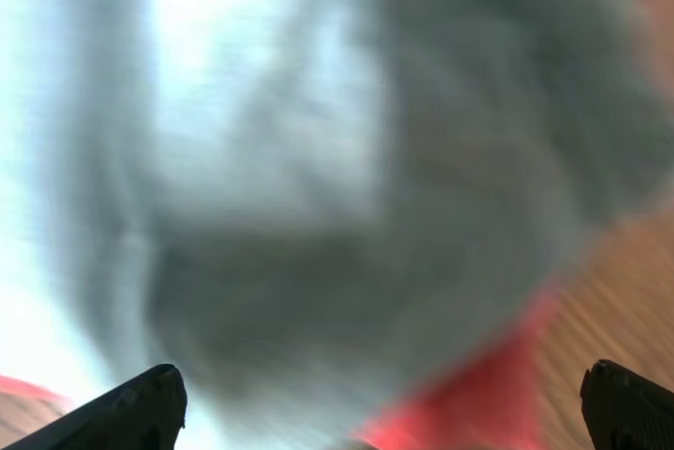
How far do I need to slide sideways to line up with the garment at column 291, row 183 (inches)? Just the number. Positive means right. -2.1
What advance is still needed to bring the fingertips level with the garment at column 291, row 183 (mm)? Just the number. 163
